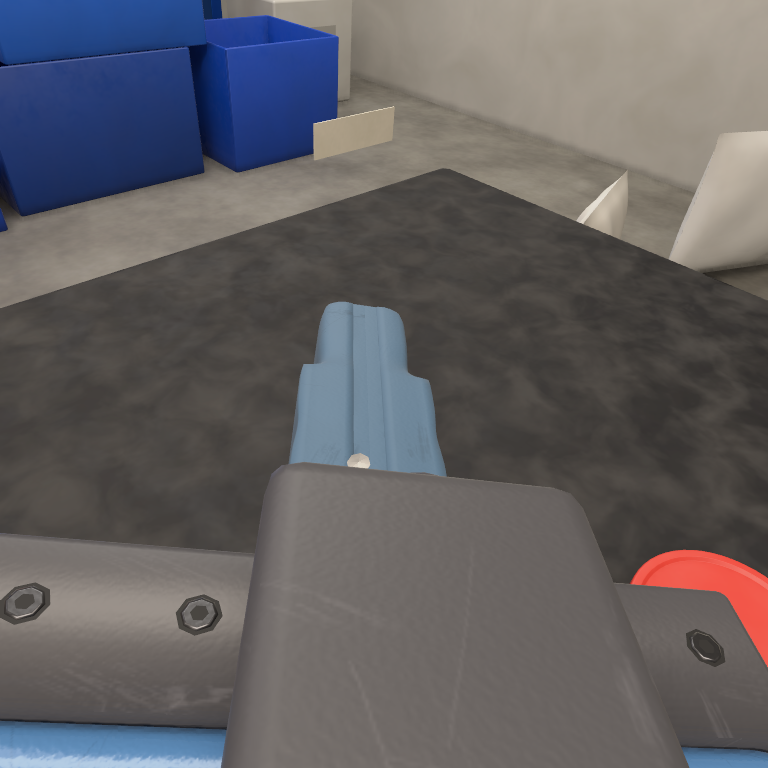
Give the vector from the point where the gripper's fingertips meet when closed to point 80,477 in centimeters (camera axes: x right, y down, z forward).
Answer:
(-21.7, 7.8, 28.1)

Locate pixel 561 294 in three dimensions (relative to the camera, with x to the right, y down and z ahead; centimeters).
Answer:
(20.5, -10.4, 68.8)

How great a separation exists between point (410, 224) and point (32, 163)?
1.977 metres

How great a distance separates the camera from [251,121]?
8.550ft

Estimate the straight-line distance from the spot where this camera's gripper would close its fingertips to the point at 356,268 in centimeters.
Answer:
55.9

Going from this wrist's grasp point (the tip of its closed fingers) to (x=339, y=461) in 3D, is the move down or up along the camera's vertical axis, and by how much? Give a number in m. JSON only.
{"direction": "down", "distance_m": 0.022}

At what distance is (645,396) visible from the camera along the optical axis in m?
0.556

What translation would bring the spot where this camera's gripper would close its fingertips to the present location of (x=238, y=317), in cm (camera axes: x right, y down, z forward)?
(-14.2, -5.9, 45.1)

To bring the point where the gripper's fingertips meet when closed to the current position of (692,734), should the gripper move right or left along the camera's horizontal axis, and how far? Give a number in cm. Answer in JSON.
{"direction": "right", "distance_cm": 4.1}

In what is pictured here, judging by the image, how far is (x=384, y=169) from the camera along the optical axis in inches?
111.94

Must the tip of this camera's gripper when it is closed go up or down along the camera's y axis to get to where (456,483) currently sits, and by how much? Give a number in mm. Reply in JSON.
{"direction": "down", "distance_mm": 19}

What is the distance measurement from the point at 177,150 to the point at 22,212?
66.1cm

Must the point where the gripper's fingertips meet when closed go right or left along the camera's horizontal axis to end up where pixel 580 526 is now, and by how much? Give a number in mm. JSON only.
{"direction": "right", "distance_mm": 26}

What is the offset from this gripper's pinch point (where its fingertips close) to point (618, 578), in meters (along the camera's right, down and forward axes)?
(0.167, 0.141, 0.246)

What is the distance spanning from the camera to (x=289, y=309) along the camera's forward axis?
627 mm

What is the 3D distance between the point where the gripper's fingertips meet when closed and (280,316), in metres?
0.472

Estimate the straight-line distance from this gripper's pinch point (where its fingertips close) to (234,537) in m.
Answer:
0.292

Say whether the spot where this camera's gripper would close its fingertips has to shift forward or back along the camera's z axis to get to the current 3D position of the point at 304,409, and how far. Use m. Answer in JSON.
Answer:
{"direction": "back", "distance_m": 0.046}

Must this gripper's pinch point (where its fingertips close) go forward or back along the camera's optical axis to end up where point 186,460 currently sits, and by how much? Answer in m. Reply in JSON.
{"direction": "forward", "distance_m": 0.301}

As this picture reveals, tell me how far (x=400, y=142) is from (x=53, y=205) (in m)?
1.718
